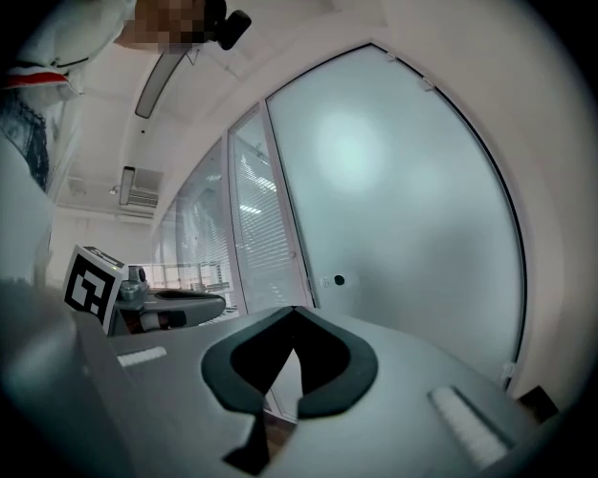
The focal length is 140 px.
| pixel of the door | (404, 188) |
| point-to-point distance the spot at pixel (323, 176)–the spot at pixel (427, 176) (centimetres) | 38.5 |
